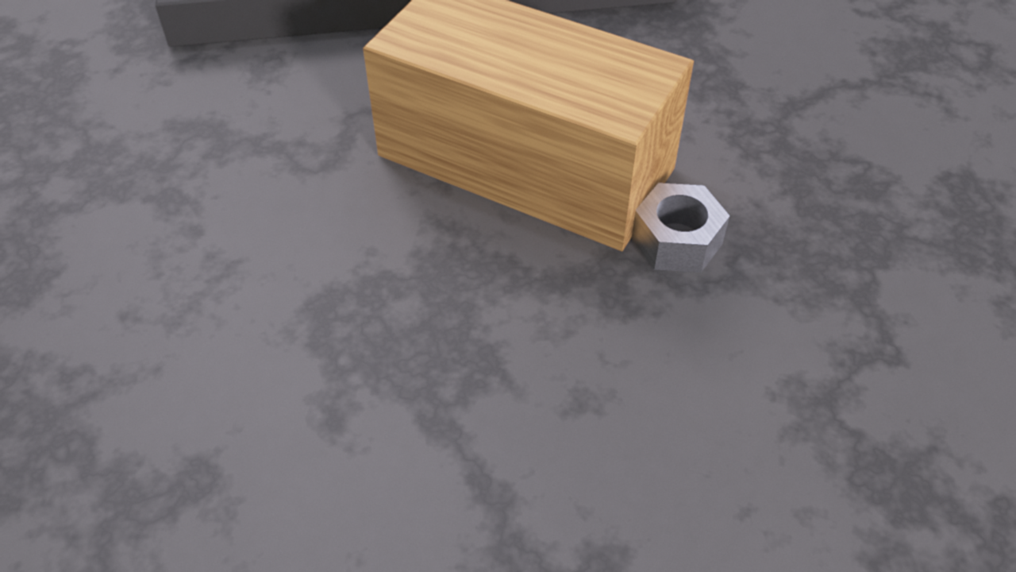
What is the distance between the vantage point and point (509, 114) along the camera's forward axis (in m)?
0.298

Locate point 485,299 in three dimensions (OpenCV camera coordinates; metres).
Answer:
(-0.007, 0.004, 0.305)

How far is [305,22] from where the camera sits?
1.264ft

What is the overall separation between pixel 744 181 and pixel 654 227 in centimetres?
5.1

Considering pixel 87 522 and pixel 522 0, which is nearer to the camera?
pixel 87 522

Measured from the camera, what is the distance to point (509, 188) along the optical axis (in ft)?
1.057

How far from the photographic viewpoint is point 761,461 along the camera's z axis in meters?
0.269

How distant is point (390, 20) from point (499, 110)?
0.374ft

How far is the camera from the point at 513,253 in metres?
0.317

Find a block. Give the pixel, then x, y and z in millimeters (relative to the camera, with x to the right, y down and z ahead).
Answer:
[529,110], at (6, -52, 293)

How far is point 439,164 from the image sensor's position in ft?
1.088

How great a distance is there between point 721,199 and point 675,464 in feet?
0.344

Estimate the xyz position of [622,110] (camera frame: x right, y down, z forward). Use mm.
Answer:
(34, -52, 290)

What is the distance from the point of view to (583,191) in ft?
1.003

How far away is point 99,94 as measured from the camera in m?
0.368

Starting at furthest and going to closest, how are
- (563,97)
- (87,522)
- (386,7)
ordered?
(386,7) → (563,97) → (87,522)

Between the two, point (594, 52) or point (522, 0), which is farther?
point (522, 0)

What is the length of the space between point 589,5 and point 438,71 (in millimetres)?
121
